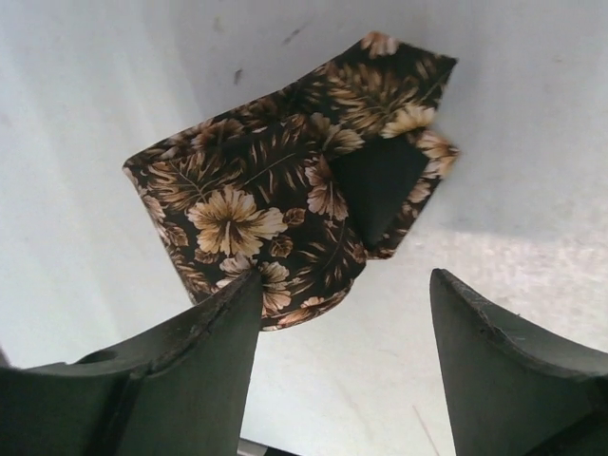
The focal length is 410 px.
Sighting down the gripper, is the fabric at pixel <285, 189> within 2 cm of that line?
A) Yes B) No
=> B
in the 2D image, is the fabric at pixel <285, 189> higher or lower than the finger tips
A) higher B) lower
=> A
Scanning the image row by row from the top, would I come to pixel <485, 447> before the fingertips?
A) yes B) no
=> B
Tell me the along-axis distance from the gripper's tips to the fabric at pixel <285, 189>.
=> 0.020 m
